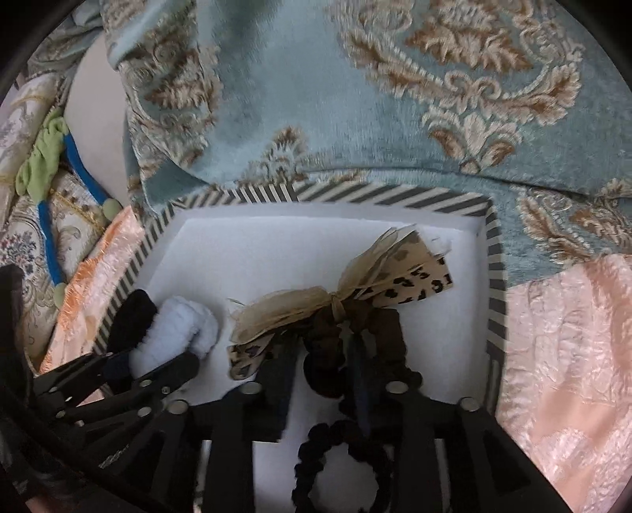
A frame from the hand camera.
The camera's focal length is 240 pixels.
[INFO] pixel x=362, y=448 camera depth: 3.9 inches
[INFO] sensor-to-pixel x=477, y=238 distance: 5.5 inches
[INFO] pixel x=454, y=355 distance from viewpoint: 4.6 inches
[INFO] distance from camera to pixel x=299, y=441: 4.6 inches
